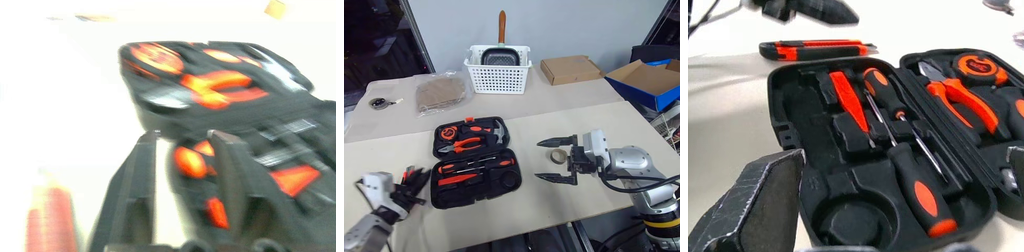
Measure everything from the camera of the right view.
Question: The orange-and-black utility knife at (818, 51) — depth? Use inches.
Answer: 17.2 inches

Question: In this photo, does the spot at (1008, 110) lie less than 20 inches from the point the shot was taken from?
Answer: yes

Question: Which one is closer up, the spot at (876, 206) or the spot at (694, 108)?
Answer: the spot at (876, 206)

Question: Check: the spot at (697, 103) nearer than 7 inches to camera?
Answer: no

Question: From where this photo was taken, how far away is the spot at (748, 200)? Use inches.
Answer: 2.5 inches

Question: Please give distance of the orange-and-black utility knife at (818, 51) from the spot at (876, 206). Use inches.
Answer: 10.4 inches

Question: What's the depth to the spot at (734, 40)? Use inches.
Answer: 18.1 inches

